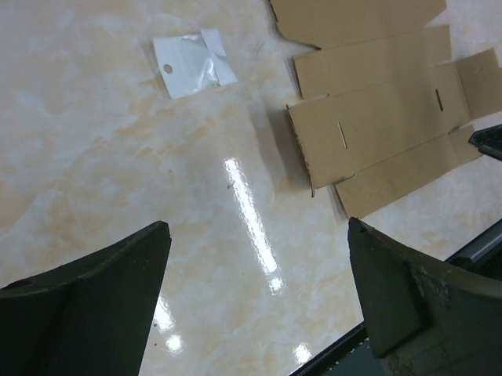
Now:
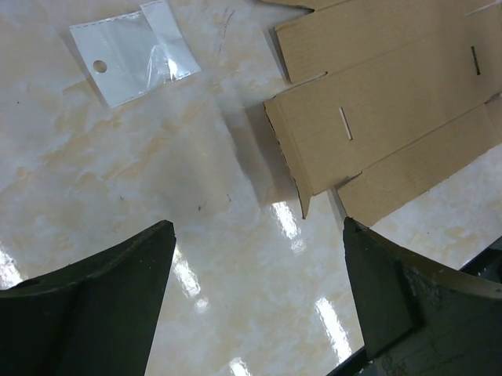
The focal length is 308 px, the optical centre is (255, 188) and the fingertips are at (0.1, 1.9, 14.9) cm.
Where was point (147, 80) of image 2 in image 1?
[199, 83]
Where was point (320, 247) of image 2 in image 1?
[320, 232]
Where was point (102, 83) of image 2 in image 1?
[168, 81]
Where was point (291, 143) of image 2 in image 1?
[301, 144]
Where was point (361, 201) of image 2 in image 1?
[354, 198]
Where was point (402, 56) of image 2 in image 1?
[384, 90]
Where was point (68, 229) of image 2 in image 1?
[127, 189]
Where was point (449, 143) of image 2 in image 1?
[421, 160]
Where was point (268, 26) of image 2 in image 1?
[287, 56]
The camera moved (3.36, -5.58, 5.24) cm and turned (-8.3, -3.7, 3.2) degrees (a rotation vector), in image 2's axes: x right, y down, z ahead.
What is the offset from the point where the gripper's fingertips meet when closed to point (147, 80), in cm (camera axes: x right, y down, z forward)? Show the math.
Same point in image 1: (199, 83)
Lens distortion: small
Without the rotation = (199, 83) rotated by (8.3, 3.7, -3.2) degrees = (209, 35)
Parallax in x = 209 - 147 = 62 px
Pixels from centre = 209 - 255 = -46 px
Depth = (focal length * move right - pixels from centre * move ahead) / parallax = (308 * 3.36 - (-46) * 5.24) / 62 = (1034.88 - (-241.04)) / 62 = 1275.92 / 62 = 20.6 cm
Right of the camera = (x - centre x) * depth / focal length = (147 - 255) * 20.6 / 308 = -7.2 cm
Down from the camera = (y - centre y) * depth / focal length = (80 - 188) * 20.6 / 308 = -7.2 cm
Offset = (right, down, depth) - fingertips = (-7.2, -7.2, 20.6) - (0.1, 1.9, 14.9) = (-7.3, -9.1, 5.7) cm
Between the fingers? no
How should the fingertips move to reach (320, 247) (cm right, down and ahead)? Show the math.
Same point in image 1: (320, 232)
Lens distortion: small
Without the rotation = (320, 232) rotated by (8.3, 3.7, -3.2) degrees = (342, 183)
Parallax in y = 183 - 247 = -64 px
Pixels from centre = 183 - 188 = -5 px
Depth = (focal length * move down - pixels from centre * move ahead) / parallax = (308 * (-5.58) - (-5) * 5.24) / (-64) = (-1718.64 - (-26.2)) / (-64) = -1692.44 / (-64) = 26.4 cm
Right of the camera = (x - centre x) * depth / focal length = (320 - 255) * 26.4 / 308 = 5.6 cm
Down from the camera = (y - centre y) * depth / focal length = (247 - 188) * 26.4 / 308 = 5.1 cm
Offset = (right, down, depth) - fingertips = (5.6, 5.1, 26.4) - (0.1, 1.9, 14.9) = (5.5, 3.2, 11.5) cm
Between the fingers? no
